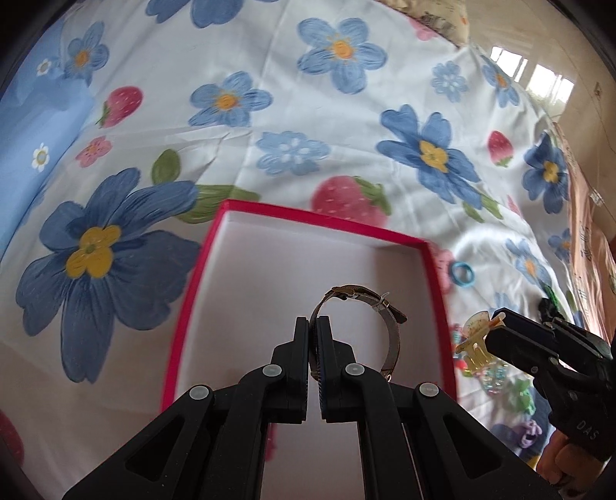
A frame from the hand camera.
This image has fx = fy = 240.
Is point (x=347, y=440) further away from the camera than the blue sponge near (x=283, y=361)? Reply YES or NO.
The camera can't see the blue sponge from here.
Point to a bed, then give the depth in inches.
(x=346, y=115), 15.4 inches
